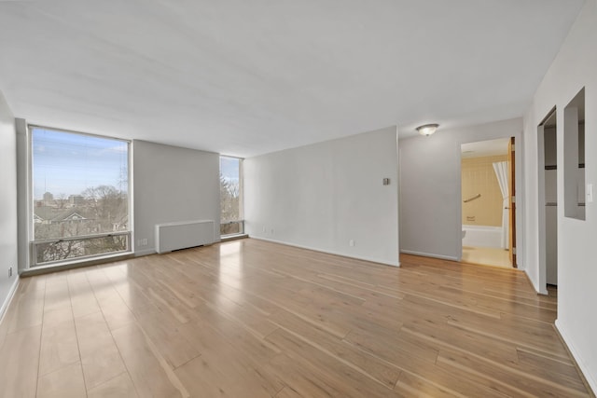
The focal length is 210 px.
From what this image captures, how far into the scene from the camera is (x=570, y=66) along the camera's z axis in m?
1.63

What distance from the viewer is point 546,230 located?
2793 mm

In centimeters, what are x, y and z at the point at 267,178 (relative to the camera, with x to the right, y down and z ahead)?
(-89, -59, 611)

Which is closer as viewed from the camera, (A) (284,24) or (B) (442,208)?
(A) (284,24)

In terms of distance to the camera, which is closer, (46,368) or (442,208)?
(46,368)

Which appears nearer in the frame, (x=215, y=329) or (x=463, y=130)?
(x=215, y=329)

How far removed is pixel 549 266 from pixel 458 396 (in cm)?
281

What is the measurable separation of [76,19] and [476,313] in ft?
13.9

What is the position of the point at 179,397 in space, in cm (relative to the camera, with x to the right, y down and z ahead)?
(-73, 122, 131)

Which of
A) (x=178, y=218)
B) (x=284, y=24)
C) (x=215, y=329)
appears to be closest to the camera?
(x=284, y=24)

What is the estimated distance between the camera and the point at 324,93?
2.57 m

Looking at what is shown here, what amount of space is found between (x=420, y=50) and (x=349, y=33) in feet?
2.25

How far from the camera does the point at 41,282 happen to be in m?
3.17

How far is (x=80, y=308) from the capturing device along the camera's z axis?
2.41 meters

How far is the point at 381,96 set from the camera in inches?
105

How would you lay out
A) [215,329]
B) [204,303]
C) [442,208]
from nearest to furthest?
[215,329], [204,303], [442,208]

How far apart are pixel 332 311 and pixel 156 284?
251cm

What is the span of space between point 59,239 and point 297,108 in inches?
186

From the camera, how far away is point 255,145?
5172 millimetres

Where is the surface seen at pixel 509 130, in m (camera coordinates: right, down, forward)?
(3.55, -1.16, 3.58)

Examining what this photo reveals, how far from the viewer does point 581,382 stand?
1394 millimetres

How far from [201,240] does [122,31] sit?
4.63m

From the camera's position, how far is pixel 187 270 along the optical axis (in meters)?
3.65
